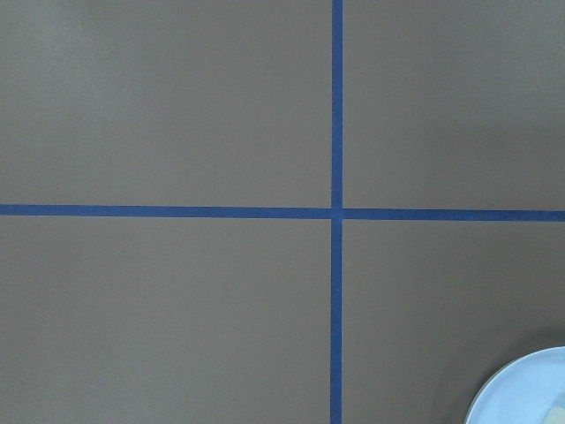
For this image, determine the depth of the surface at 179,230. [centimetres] about 37.4 cm
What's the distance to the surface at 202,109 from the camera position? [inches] about 15.0 in
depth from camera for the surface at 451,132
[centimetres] about 37.2 cm
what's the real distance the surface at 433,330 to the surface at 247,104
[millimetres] about 263 mm
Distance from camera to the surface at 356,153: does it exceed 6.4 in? yes
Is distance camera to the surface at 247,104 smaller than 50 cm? yes
